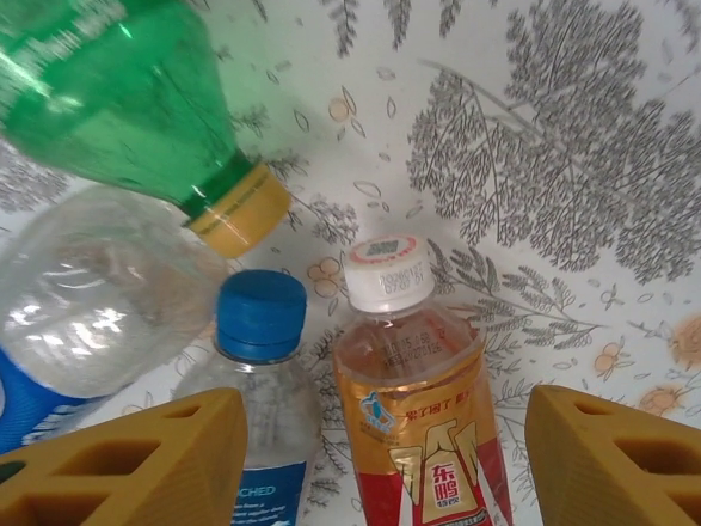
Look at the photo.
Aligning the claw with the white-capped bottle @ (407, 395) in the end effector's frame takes 1 cm right and 4 cm down.
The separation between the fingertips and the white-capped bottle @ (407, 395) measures 6 cm.
